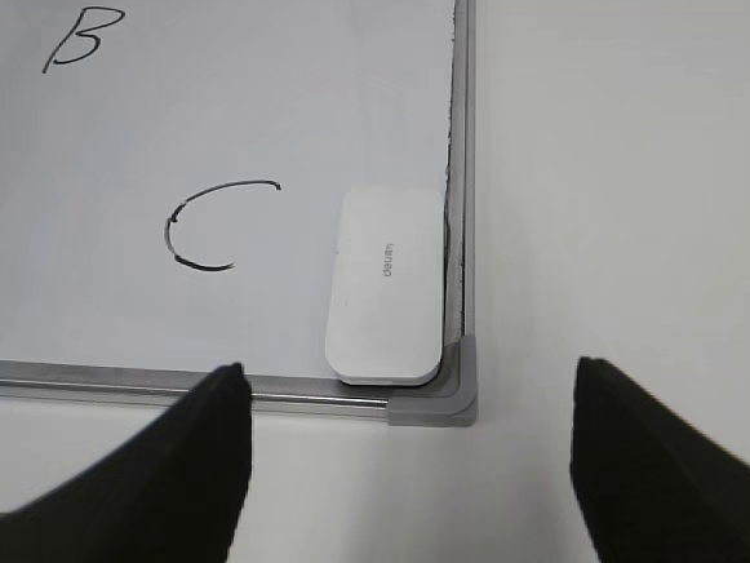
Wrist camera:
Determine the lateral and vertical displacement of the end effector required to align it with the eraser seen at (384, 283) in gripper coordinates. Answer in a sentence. Go 1.1 cm left and 8.1 cm down.
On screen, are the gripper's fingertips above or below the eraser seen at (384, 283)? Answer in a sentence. In the 2D image, the gripper's fingertips are below the eraser seen at (384, 283).
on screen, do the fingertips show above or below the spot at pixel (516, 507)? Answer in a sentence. The fingertips appear above the spot at pixel (516, 507) in the picture.
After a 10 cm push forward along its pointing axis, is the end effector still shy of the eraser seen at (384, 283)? yes
